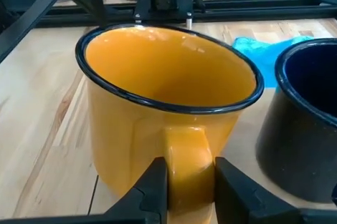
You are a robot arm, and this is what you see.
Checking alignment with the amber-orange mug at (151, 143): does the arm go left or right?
Left, as far as I can tell.
